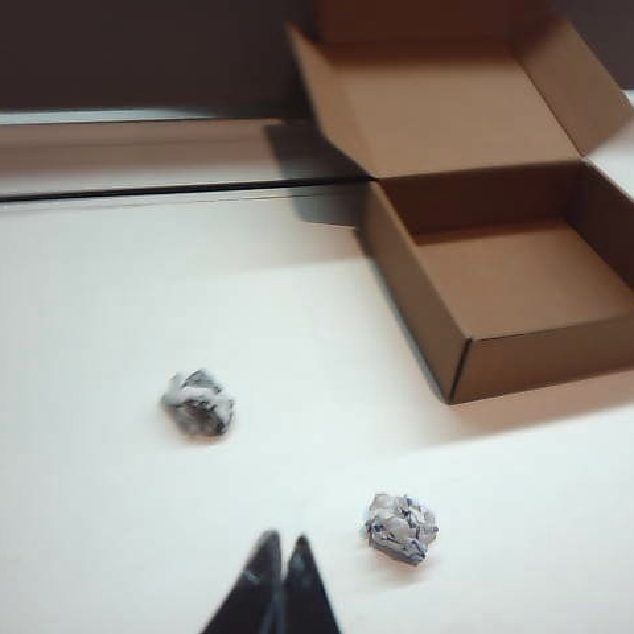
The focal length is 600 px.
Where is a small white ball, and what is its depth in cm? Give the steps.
Position in the image: (400, 526)
Endpoints: (368, 511), (433, 543)
Apparent size = sqrt((433 - 368)^2 + (543 - 511)^2) = 72 px
True size: about 3.7 cm
Distance = focal length * true size / apparent size = 600 * 3.7 / 72 = 30.8 cm
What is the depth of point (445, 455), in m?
0.370
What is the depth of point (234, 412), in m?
0.381
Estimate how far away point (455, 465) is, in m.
0.365
